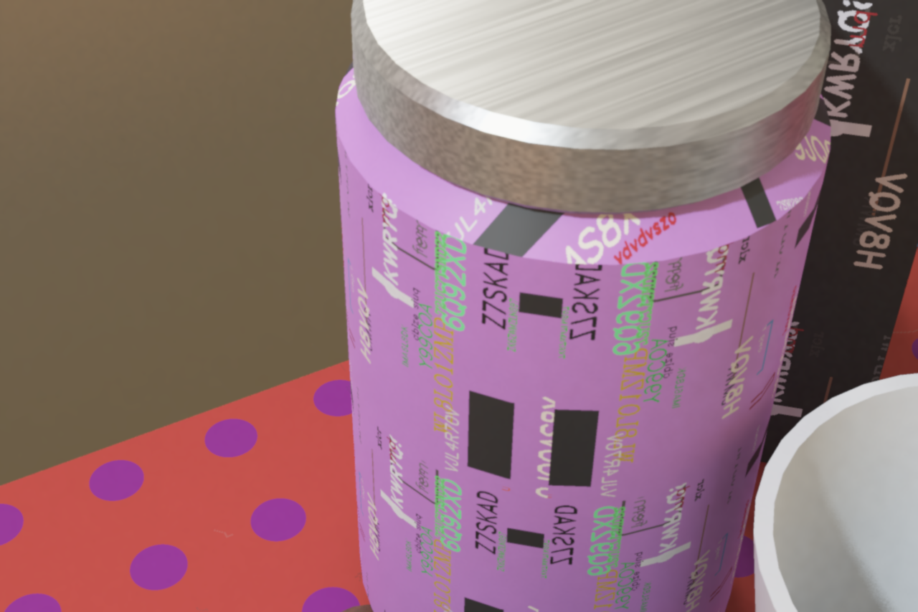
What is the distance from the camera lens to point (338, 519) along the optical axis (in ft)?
1.086

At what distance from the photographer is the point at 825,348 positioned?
31.7cm

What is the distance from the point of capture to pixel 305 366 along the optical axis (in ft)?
2.702

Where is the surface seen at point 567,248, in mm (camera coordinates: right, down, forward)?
(16, -8, 209)

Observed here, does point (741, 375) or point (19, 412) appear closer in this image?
point (741, 375)

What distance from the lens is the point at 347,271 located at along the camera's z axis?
25.0cm

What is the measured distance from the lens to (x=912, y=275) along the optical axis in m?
0.397

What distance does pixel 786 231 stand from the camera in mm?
222

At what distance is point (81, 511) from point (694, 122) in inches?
7.52

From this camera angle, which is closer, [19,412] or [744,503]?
[744,503]

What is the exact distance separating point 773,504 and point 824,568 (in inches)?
1.70

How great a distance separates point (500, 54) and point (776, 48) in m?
0.041

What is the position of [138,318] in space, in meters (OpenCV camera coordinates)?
(-0.163, 0.006, 0.742)

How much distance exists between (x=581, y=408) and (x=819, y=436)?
0.048 meters

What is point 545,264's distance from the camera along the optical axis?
0.210 meters

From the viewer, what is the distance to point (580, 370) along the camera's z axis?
22.3cm

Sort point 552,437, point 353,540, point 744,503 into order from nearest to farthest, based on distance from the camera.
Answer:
point 552,437 < point 744,503 < point 353,540

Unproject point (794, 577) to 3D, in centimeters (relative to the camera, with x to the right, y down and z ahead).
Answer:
(6.1, 4.9, 26.3)

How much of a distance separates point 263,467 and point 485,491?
0.355ft

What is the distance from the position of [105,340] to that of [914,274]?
18.07 inches

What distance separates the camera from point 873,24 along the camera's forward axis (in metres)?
0.264

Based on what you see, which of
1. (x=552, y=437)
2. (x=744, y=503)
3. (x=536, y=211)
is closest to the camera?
(x=536, y=211)
